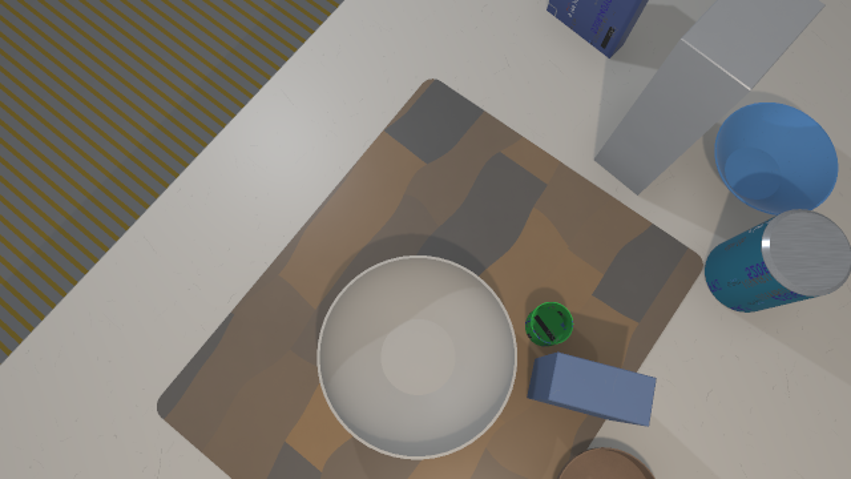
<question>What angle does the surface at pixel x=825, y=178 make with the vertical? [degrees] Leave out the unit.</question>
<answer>31</answer>
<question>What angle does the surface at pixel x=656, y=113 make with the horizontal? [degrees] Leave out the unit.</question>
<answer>90</answer>
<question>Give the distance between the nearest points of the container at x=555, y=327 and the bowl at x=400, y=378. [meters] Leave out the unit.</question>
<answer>0.025</answer>
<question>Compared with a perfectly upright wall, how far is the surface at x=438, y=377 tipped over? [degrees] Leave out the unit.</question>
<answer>90</answer>
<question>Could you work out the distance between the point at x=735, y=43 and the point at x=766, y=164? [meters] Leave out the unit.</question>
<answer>0.258</answer>
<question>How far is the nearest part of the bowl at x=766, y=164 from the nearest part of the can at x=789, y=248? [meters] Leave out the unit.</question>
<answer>0.016</answer>
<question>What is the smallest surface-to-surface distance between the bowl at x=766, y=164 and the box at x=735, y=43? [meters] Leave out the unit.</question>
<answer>0.014</answer>
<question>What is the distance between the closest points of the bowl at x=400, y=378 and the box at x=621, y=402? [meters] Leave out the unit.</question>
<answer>0.022</answer>
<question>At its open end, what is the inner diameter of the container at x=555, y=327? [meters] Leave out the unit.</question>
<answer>0.037</answer>
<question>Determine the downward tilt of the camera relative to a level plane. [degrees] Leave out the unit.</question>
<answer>75</answer>
